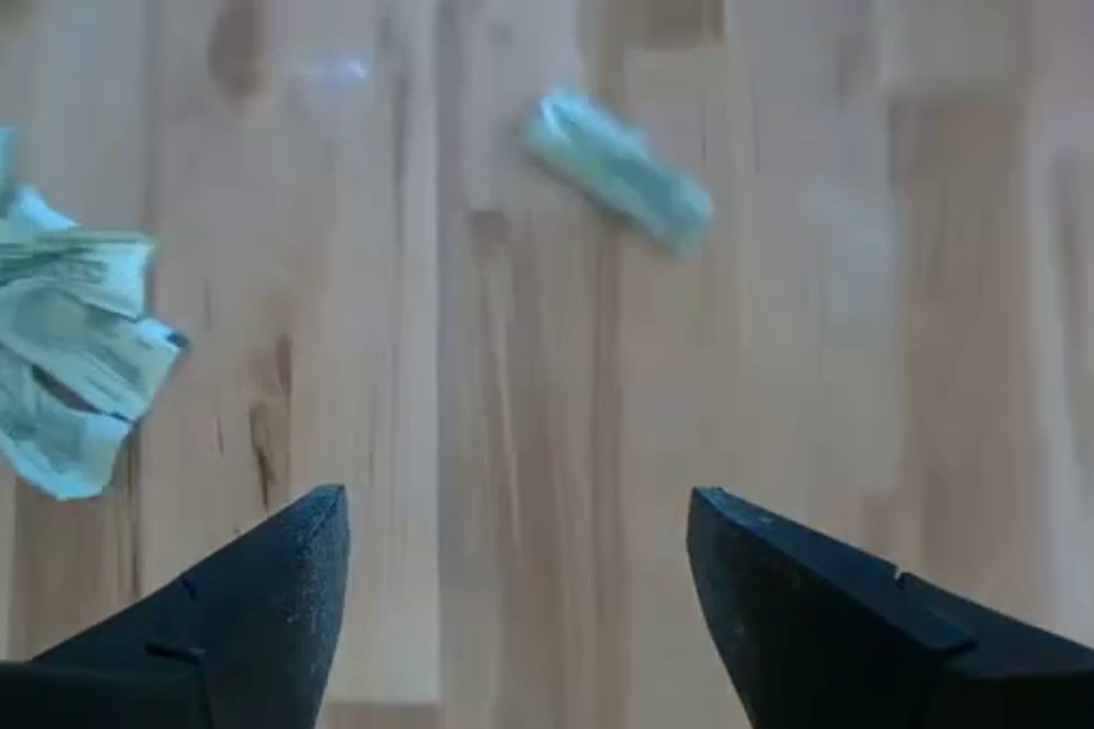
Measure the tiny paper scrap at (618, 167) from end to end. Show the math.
Physical size ≈ 6.1 cm
Edge pixels: (537, 111), (707, 228)
Size in pixels = √((707 − 537)² + (228 − 111)²) = 206 px
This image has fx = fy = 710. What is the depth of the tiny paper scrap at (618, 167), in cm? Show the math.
Depth = focal length × physical size ÷ size in pixels = 710 × 6.1 ÷ 206 = 21.0 cm
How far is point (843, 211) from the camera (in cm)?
20.1
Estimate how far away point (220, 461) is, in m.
0.211
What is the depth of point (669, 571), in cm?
19.5
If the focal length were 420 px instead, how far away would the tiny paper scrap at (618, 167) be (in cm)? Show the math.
Depth = focal length × physical size ÷ size in pixels = 420 × 6.1 ÷ 206 = 12.4 cm
